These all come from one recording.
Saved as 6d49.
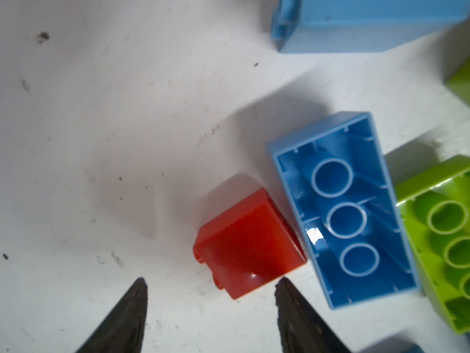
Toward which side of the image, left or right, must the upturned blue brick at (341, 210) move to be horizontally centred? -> Left.
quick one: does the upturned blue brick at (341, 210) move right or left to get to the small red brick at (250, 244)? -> Left.
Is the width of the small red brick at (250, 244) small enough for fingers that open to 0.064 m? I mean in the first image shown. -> Yes.
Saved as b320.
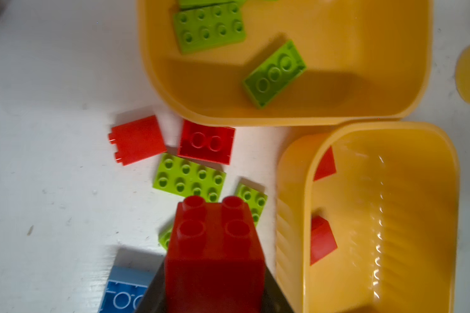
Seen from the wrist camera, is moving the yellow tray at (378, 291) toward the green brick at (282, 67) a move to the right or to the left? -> Left.
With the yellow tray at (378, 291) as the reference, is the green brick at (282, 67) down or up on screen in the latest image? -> Up.
